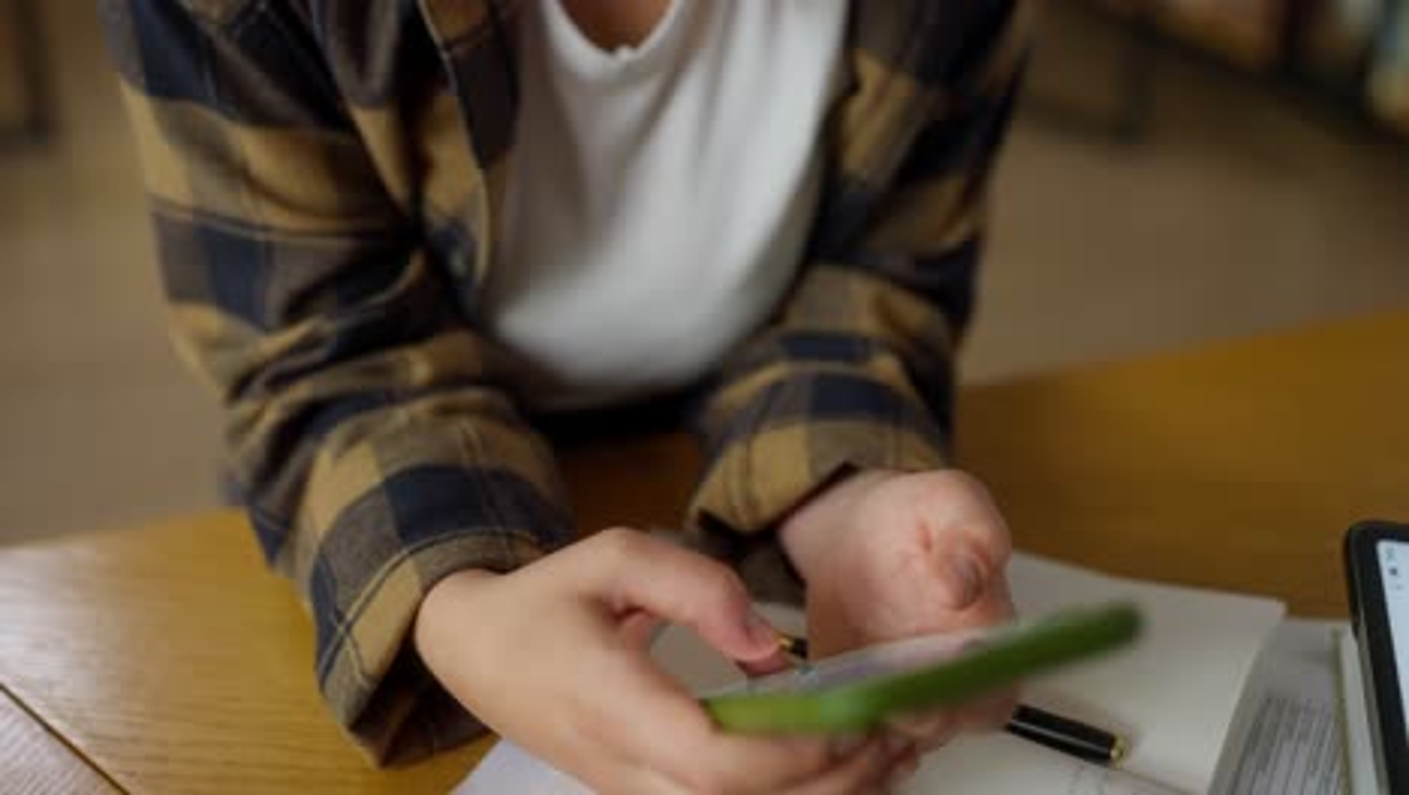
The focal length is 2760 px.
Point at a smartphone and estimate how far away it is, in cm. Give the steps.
Pixel: (916, 673)
Endpoints: (715, 721), (1139, 624)
Size in pixels = √((1139 − 715)² + (721 − 624)²) = 435 px
True size ≈ 13.5 cm
Distance = focal length × true size ÷ size in pixels = 2760 × 13.5 ÷ 435 = 85.7 cm
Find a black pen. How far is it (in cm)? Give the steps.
Pixel: (1031, 724)
Endpoints: (778, 639), (1124, 754)
Size in pixels = √((1124 − 778)² + (754 − 639)²) = 365 px
True size ≈ 14.4 cm
Distance = focal length × true size ÷ size in pixels = 2760 × 14.4 ÷ 365 = 108.9 cm
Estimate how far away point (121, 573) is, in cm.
121.5
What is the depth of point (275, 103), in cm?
116.4
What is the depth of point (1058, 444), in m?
1.33
